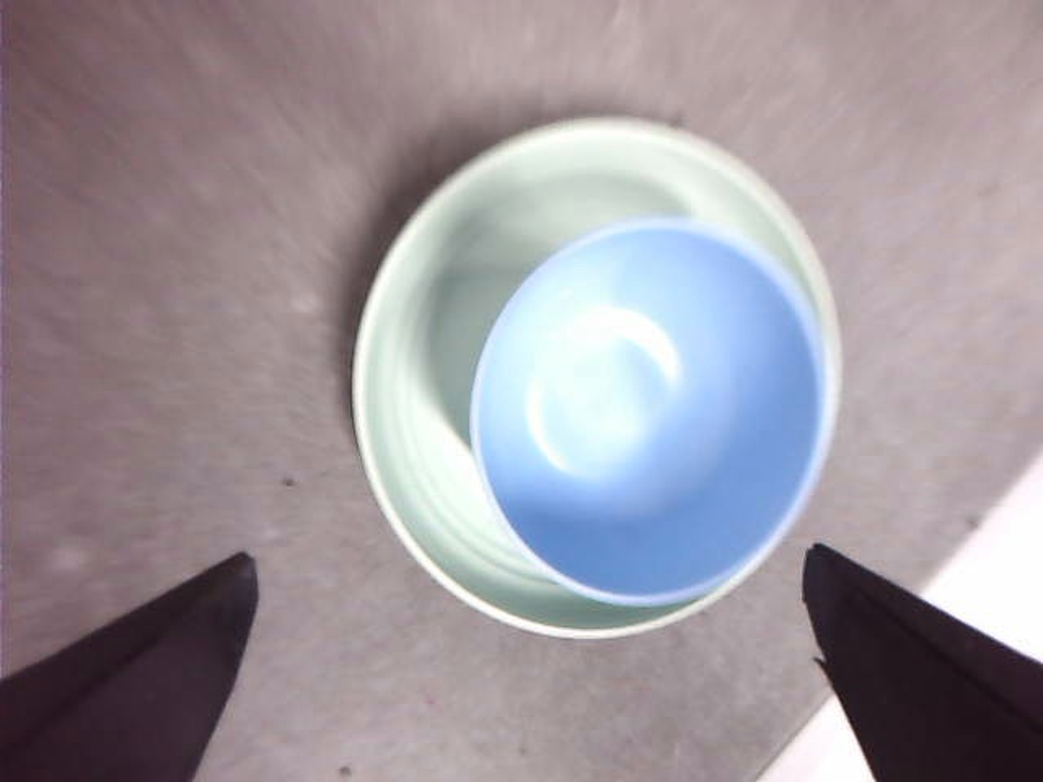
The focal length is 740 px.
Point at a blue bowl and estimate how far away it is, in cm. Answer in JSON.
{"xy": [649, 435], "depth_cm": 31.9}
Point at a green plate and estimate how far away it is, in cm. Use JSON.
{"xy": [556, 183], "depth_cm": 29.2}
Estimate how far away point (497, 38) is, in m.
0.292
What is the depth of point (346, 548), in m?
0.296
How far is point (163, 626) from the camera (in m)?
0.097
